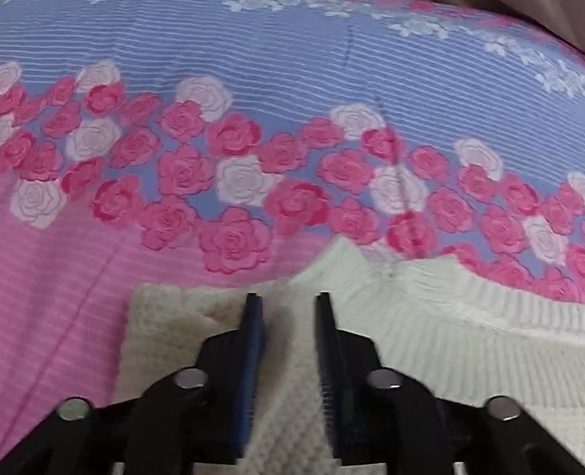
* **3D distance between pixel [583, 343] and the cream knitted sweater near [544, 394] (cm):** 5.2
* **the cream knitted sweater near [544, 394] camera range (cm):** 13.8
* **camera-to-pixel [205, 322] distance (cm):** 13.8
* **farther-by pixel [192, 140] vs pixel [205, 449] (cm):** 14.4
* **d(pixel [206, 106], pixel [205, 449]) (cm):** 20.2
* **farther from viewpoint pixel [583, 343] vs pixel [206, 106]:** pixel [206, 106]
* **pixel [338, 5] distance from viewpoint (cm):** 29.7
